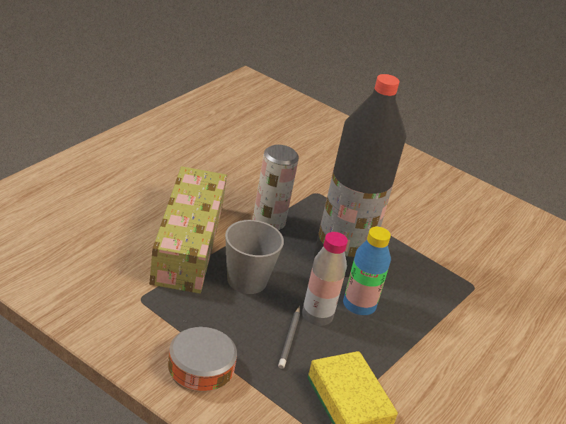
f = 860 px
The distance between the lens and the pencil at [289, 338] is 1.2 meters.
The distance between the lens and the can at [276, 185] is 1.3 meters.
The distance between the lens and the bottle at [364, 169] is 1.2 meters.
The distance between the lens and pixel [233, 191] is 1.4 meters.
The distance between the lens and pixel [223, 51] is 3.9 meters.
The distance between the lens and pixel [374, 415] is 1.0 meters.
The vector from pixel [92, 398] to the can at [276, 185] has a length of 1.1 meters.
